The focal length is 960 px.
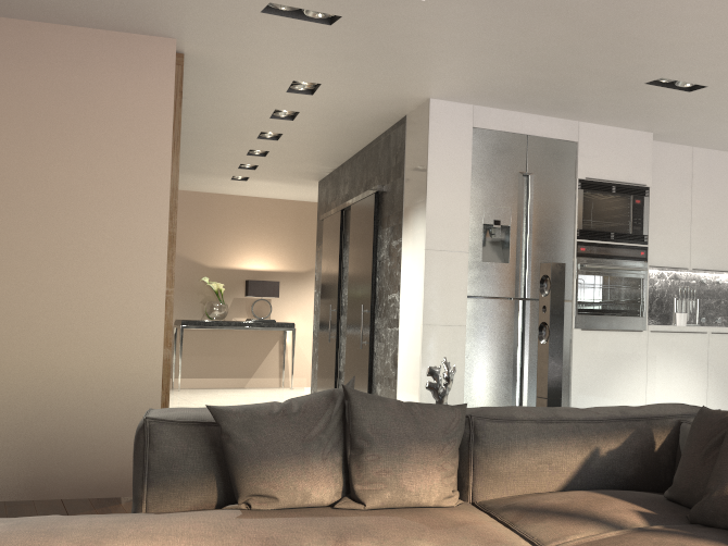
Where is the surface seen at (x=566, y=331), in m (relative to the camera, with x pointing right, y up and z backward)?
(1.48, -0.43, -6.89)

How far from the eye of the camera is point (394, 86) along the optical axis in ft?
20.6

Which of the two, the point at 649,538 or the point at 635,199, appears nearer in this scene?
the point at 649,538

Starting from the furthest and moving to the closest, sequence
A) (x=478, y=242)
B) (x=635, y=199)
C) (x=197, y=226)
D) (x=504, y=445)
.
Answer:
(x=197, y=226), (x=635, y=199), (x=478, y=242), (x=504, y=445)

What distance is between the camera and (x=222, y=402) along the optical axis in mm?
10734

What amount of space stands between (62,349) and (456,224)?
103 inches

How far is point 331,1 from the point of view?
465 cm

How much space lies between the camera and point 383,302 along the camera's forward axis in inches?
301

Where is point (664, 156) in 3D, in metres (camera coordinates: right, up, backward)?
(2.44, 0.96, -7.54)

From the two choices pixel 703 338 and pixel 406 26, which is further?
pixel 703 338

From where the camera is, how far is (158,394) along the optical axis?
5445mm

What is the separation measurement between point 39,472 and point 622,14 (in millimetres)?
3787

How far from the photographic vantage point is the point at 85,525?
2.78m

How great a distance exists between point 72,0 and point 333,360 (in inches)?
202

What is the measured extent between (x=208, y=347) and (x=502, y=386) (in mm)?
6711

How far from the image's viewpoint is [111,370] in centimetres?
540

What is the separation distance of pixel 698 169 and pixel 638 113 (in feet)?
4.60

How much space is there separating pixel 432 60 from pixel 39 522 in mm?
3567

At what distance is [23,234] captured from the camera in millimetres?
5344

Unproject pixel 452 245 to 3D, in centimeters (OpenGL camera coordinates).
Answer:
(61, 19, -657)

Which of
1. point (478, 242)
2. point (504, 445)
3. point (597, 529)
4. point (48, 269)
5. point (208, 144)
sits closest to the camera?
point (597, 529)

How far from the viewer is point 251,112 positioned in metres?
7.43

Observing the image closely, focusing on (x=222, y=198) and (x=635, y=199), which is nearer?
(x=635, y=199)
